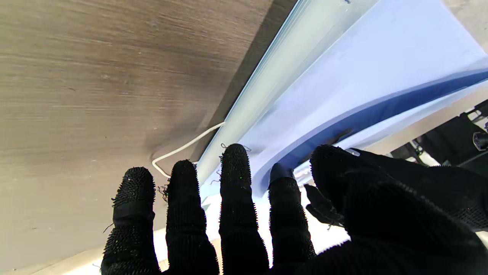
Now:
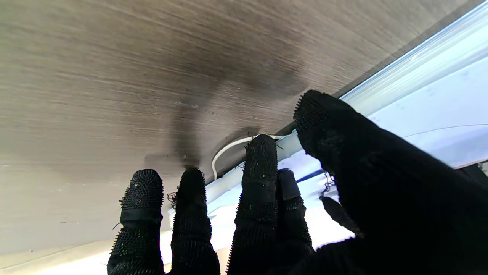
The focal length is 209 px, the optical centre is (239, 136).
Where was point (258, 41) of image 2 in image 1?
[132, 1]
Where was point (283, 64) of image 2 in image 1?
[172, 23]
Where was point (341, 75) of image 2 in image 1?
[238, 30]
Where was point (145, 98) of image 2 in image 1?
[50, 72]
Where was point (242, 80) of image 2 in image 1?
[140, 44]
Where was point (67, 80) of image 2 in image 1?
out of view
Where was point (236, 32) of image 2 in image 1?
out of view
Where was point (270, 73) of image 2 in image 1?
[164, 33]
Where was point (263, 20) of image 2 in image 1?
out of view
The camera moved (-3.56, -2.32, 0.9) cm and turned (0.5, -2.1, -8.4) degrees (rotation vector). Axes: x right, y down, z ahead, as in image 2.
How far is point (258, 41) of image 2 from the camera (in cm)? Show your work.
In image 1: (132, 1)
Lens distortion: small
With the camera's turn undone = (132, 1) rotated by (-0.5, 2.1, 8.4) degrees = (162, -8)
Disparity in x = 162 − 258 = -96 px
Pixels from centre = 162 − 239 = -77 px
Depth = (focal length × move right − pixels from centre × move ahead) ÷ disparity = (209 × (-3.56) − (-77) × 0.9) ÷ (-96) = (-744.04 − (-69.3)) ÷ (-96) = -674.74 ÷ (-96) = 7.0 cm
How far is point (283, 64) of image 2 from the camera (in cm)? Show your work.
In image 1: (172, 23)
Lens distortion: small
With the camera's turn undone = (172, 23) rotated by (-0.5, 2.1, 8.4) degrees = (197, 19)
Disparity in x = 197 − 283 = -86 px
Pixels from centre = 197 − 239 = -42 px
Depth = (focal length × move right − pixels from centre × move ahead) ÷ disparity = (209 × (-3.56) − (-42) × 0.9) ÷ (-86) = (-744.04 − (-37.8)) ÷ (-86) = -706.24 ÷ (-86) = 8.2 cm
